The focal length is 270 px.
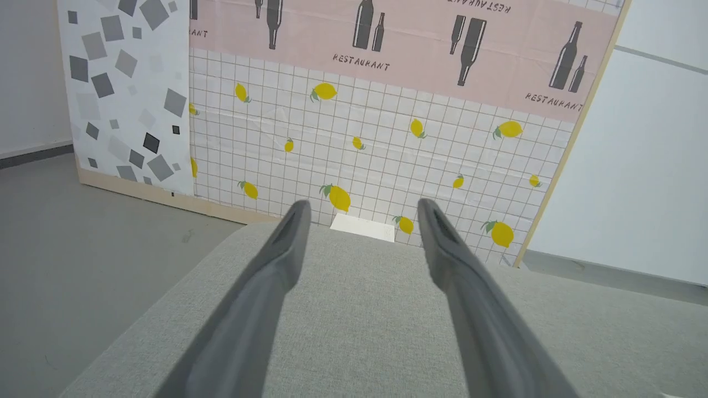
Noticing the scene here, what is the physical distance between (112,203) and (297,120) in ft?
2.895

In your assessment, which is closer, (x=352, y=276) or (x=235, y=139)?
(x=352, y=276)

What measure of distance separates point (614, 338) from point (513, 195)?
640 millimetres

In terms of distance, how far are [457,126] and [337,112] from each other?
1.273ft

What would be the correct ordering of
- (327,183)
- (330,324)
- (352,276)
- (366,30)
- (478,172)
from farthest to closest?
(327,183)
(478,172)
(366,30)
(352,276)
(330,324)

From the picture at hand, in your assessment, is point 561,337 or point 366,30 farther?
point 366,30

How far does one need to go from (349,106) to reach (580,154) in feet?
2.924

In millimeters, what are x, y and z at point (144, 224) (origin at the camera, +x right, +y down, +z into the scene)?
(-800, 137, 1025)

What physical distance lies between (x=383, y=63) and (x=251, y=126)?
497 mm

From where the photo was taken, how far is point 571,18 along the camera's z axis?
728mm

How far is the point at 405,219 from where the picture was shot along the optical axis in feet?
3.275

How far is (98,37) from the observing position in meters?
0.909

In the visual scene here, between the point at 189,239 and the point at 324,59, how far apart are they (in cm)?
79.7

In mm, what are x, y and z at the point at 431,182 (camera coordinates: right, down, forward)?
(271, -25, 937)

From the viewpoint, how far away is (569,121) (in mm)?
813

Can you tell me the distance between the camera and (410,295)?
354 millimetres

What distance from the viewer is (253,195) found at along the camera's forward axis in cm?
106.1

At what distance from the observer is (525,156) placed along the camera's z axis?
0.865m

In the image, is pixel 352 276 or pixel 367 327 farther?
pixel 352 276

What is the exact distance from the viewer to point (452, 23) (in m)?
0.771

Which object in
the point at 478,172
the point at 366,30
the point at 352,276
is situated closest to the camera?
the point at 352,276

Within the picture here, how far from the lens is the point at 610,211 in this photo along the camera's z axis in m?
1.058

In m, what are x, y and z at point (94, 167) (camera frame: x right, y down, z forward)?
(-1.110, -0.092, 1.132)
